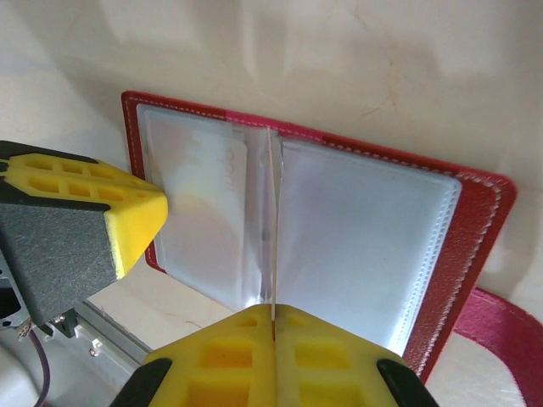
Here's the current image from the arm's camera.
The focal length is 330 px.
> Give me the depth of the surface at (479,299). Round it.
It's roughly 11 cm from the lens.
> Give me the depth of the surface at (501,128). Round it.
It's roughly 9 cm from the lens.
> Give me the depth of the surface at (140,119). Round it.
It's roughly 16 cm from the lens.
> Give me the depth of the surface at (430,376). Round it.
It's roughly 13 cm from the lens.
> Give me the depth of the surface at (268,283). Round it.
It's roughly 15 cm from the lens.
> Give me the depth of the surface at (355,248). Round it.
It's roughly 12 cm from the lens.
